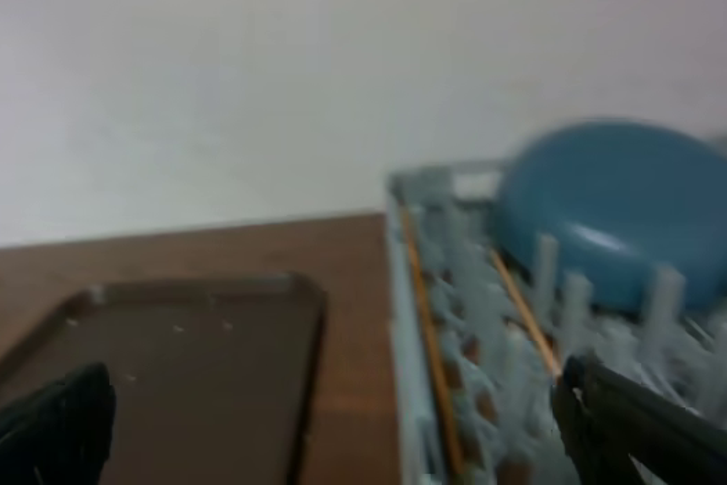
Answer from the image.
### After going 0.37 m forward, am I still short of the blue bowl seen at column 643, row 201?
No.

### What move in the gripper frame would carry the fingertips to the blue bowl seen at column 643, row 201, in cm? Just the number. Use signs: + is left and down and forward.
[-23.2, 4.4, 23.9]

